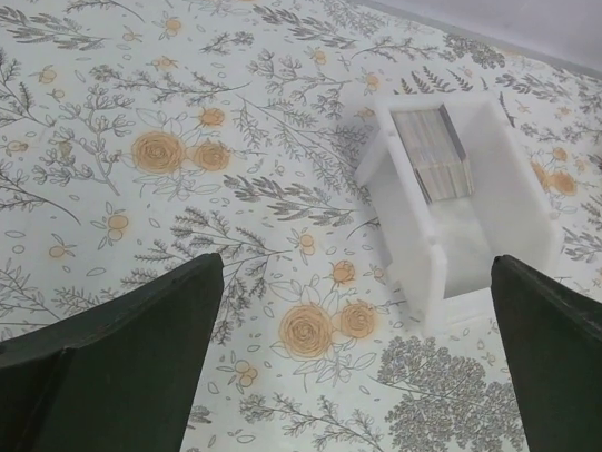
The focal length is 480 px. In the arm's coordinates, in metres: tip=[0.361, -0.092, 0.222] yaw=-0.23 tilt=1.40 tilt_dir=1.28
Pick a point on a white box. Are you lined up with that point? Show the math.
White box: pixel (430, 271)
Going straight down, the gripper lands at: (262, 378)
Offset right in the image ≈ 0.098 m
Offset up in the image ≈ 0.065 m
Image right, in the arm's axes = (cos(yaw), sin(yaw)) = (cos(-0.23), sin(-0.23)) = (0.974, -0.228)
Image up, in the arm's axes = (-sin(yaw), cos(yaw)) = (0.228, 0.974)
Move = offset right · image right + offset up · image up = 0.098 · (0.974, -0.228) + 0.065 · (0.228, 0.974) = (0.110, 0.041) m
Target = tip + move = (0.361, -0.092) + (0.110, 0.041) = (0.471, -0.051) m
Distance to move = √(0.110² + 0.041²) = 0.117 m
Lined up (within 0.02 m)? 0.117 ≥ 0.02, so no
